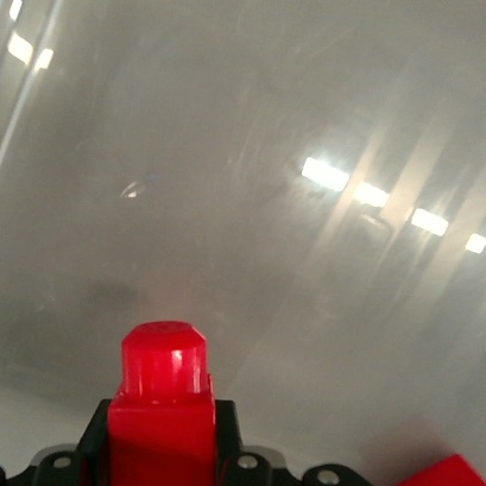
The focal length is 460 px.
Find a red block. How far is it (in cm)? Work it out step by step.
Location: (162, 423)
Opposite edges: (107, 424), (215, 424)
Size in pixels = 215 - 107 = 108 px
Real size ≈ 3.1 cm
Distance = focal length · real size / size in pixels = 460 · 3.1 / 108 = 13.2 cm
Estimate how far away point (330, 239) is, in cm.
18.2
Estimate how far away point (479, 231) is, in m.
0.186
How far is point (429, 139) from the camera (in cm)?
17.5
